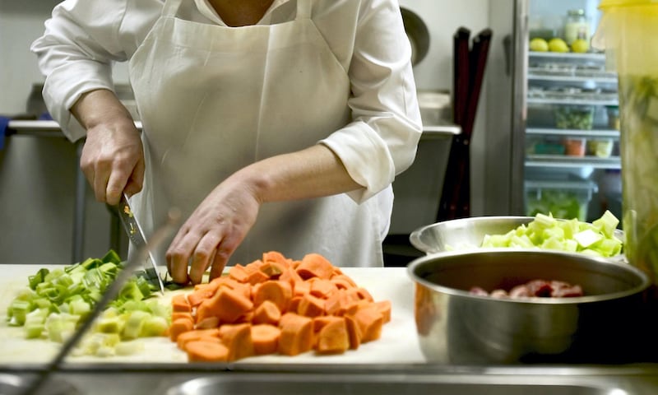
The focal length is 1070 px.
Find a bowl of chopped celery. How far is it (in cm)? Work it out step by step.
Pixel: (523, 234)
Edges: (411, 234), (623, 236)
Size in the image = sqrt((623 - 411)^2 + (236 - 234)^2) = 212 px
Real size: about 28.8 cm
Depth = focal length * real size / size in the image = 1070 * 28.8 / 212 = 145.4 cm
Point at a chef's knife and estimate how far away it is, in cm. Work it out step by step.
Pixel: (137, 238)
Edges: (121, 194), (163, 293)
Size in the image = sqrt((163 - 121)^2 + (293 - 194)^2) = 108 px
Real size: about 15.1 cm
Depth = focal length * real size / size in the image = 1070 * 15.1 / 108 = 149.6 cm
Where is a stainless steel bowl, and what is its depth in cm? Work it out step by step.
Pixel: (526, 318)
Edges: (414, 304), (646, 314)
Size in the image = sqrt((646 - 414)^2 + (314 - 304)^2) = 232 px
Real size: about 23.4 cm
Depth = focal length * real size / size in the image = 1070 * 23.4 / 232 = 107.9 cm
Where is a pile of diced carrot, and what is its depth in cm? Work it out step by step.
Pixel: (276, 312)
Edges: (173, 318), (390, 302)
Size in the image = sqrt((390 - 173)^2 + (318 - 302)^2) = 218 px
Real size: about 25.2 cm
Depth = focal length * real size / size in the image = 1070 * 25.2 / 218 = 123.7 cm
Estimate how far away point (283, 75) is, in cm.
159.6
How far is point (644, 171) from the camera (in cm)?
112.8
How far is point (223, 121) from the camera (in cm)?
161.1
